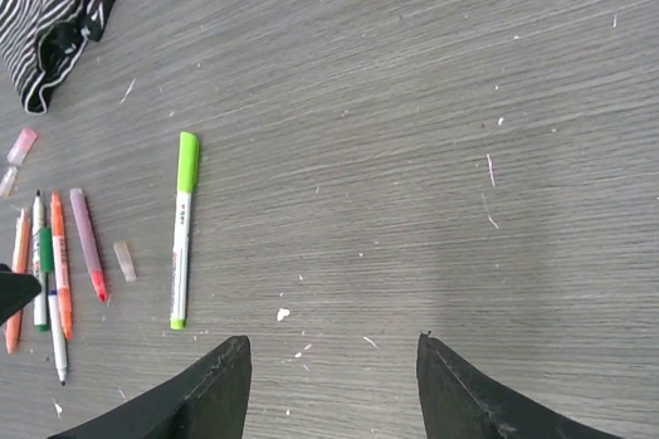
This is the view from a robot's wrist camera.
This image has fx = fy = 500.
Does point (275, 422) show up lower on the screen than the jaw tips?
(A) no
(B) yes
(B)
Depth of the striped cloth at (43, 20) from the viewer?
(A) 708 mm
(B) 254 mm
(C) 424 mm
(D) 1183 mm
(C)
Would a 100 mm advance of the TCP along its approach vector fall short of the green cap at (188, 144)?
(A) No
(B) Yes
(B)
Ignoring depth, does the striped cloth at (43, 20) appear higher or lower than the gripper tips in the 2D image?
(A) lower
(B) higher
(B)
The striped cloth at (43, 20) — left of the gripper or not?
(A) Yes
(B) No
(A)
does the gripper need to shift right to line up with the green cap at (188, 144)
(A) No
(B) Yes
(A)
